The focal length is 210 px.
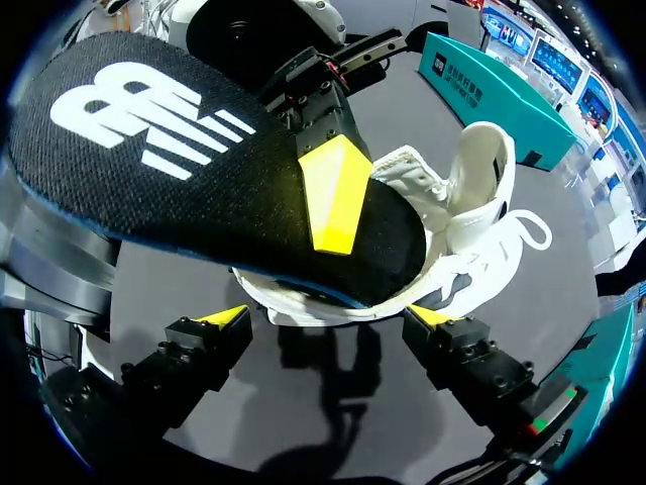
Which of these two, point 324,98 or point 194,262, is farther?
point 194,262

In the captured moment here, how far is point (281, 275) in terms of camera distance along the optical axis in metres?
0.06

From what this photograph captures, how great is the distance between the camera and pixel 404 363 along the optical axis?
0.552 ft

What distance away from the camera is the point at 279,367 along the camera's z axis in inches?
6.60

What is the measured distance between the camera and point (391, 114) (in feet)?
1.08

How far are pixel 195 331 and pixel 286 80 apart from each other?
12.7 centimetres

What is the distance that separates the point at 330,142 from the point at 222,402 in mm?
241

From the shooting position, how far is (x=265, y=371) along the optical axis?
0.541ft

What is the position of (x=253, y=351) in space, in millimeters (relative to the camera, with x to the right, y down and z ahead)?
(-70, 113, 173)

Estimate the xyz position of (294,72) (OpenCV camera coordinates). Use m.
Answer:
(-0.017, -0.082, 0.086)

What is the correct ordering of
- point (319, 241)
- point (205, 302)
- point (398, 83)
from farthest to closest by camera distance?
point (398, 83)
point (205, 302)
point (319, 241)

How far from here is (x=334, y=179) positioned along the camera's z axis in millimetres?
69

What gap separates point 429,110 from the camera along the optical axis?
0.34m

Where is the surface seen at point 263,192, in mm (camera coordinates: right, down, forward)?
(-19, -12, 60)

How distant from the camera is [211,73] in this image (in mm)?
48

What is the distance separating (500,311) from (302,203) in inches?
10.44

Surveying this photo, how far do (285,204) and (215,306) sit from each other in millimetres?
182

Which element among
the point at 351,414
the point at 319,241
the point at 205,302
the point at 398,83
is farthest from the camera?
the point at 398,83

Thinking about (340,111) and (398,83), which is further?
(398,83)

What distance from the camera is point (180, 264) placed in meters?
0.21

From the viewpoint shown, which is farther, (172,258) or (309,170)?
(172,258)

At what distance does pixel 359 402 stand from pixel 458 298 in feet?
0.43

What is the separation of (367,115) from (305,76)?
0.28 m
